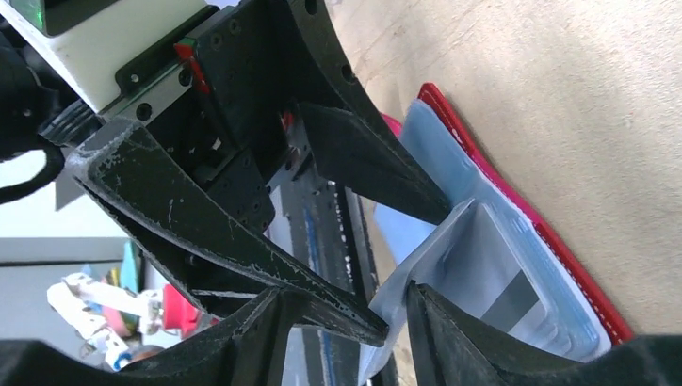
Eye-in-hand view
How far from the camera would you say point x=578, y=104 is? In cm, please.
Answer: 15.0 cm.
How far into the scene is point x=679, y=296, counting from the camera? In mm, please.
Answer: 117 mm.
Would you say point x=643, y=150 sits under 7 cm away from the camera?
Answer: Nope.
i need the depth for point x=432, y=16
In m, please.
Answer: 0.235 m.
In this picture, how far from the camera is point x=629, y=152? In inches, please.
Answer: 5.2 in.
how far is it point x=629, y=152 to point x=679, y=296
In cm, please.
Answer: 4.7 cm.
